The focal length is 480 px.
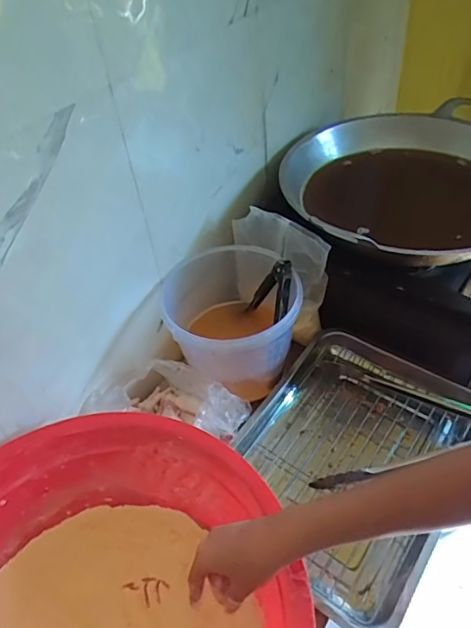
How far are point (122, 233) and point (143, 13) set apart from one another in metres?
0.26

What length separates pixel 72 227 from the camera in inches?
24.42

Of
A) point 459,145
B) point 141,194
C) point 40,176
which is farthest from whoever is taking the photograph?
point 459,145

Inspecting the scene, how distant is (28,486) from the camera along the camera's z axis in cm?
60.2

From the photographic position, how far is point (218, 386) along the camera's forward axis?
71.9 cm

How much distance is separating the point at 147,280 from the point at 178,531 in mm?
352

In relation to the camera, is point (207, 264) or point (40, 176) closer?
point (40, 176)

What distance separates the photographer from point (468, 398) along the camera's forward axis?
0.72 metres

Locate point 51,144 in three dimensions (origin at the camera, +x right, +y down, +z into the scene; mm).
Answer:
(-193, -178, 509)

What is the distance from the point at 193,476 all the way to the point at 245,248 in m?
0.36

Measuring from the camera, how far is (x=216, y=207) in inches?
30.74

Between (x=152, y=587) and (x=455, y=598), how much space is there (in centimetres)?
77.3

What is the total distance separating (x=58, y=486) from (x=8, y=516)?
6.5 cm

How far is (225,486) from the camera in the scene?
1.877 ft

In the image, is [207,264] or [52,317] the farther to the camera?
[207,264]

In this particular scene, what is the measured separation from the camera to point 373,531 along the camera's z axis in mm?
420

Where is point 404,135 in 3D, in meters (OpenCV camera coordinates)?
(0.342, -0.362, 0.984)

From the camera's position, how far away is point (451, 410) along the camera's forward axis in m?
0.70

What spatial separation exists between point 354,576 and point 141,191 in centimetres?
55.8

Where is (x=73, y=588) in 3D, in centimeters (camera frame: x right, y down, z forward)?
(-20.1, 34.2, 60.4)

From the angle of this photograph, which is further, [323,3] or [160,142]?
[323,3]

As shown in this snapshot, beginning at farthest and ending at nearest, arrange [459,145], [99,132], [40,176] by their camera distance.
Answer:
[459,145] > [99,132] > [40,176]

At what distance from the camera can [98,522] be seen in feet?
2.13
